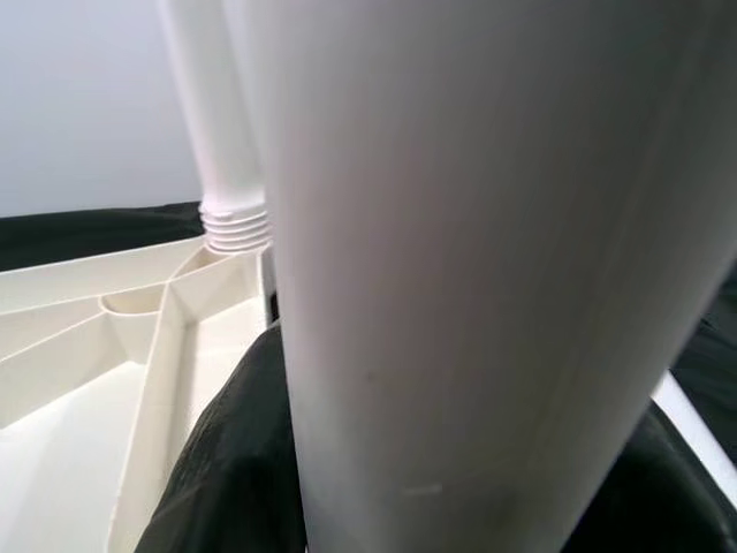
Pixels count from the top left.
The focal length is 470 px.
Prompt: how far apart the held leg at (462, 254) and the spot at (628, 316)
Response: 20 mm.

Prompt: I'm checking: the spot at (233, 416) further than 30 mm from the camera? Answer yes or no.
Response: Yes.

Prompt: Guess how far the held leg at (462, 254) is from the lens.
Response: 46 mm.

Prompt: What is the depth value of the spot at (413, 280)?
Response: 49 mm.

